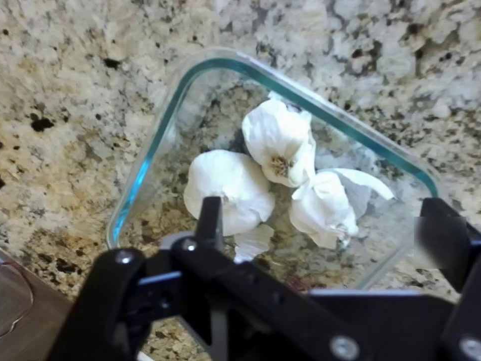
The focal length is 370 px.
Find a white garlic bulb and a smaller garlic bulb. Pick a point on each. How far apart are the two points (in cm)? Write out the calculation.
White garlic bulb: pixel (225, 176), depth ~ 24.2 cm
Smaller garlic bulb: pixel (330, 199), depth ~ 21.9 cm
Difference across the image ~ 6.6 cm
Depth difference = 24.2 - 21.9 = 2.3 cm
Distance = sqrt(difference across the image**2 + depth difference**2) = sqrt(6.6**2 + 2.3**2) = 7.0 cm
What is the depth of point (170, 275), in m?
0.112
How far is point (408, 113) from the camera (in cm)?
24.0
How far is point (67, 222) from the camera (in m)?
0.316
